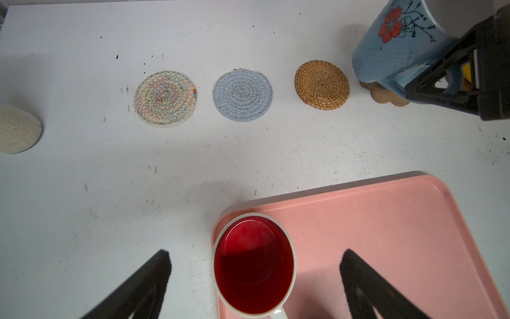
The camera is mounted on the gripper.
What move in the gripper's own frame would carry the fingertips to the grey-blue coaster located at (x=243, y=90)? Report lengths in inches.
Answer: left 0.7, up 1.6, forward 11.0
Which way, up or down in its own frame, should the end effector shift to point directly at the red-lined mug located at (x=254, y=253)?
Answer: down
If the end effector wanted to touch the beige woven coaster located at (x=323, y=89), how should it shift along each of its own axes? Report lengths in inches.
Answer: right 5.2, up 1.6, forward 11.7
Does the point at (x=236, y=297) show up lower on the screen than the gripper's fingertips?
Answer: Yes.
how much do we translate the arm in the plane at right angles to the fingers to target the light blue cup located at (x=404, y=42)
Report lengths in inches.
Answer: right 6.0, up 4.0
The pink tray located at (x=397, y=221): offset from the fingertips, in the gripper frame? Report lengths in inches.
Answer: right 8.8, down 4.8, forward 5.6
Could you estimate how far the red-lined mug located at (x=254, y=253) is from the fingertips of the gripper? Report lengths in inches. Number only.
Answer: 6.5
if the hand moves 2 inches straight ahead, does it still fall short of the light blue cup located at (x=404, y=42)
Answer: Yes.
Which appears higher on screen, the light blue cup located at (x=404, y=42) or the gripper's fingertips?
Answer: The light blue cup located at (x=404, y=42).
